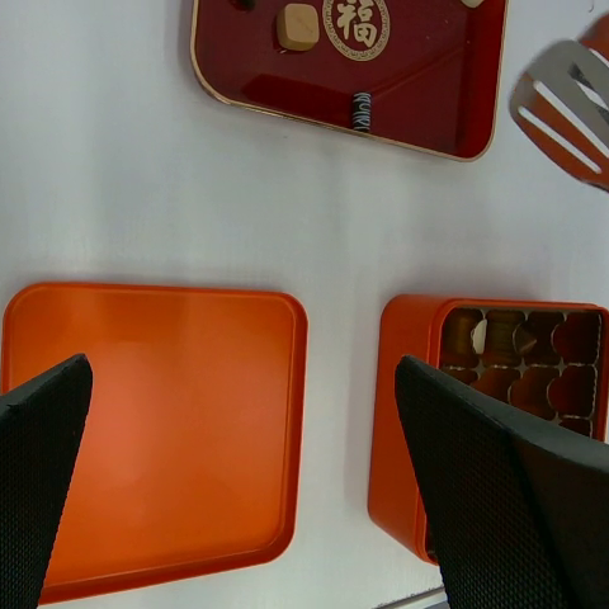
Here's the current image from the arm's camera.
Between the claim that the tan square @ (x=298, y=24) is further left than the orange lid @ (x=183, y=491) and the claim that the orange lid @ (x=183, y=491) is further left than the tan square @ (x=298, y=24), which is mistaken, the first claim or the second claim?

the first claim

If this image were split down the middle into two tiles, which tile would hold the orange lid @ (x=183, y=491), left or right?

left

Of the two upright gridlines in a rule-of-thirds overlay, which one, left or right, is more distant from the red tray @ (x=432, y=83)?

left

